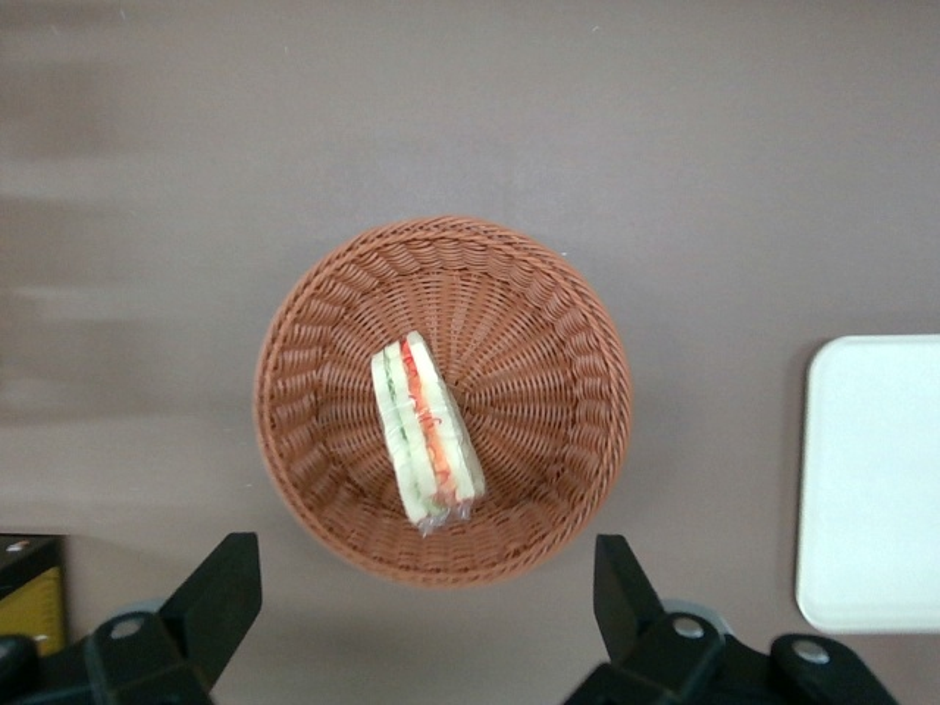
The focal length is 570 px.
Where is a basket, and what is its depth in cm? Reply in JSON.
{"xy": [523, 341], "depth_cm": 47.3}
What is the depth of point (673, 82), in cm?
46.3
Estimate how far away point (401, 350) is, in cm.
45.2
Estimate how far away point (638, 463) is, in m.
0.500
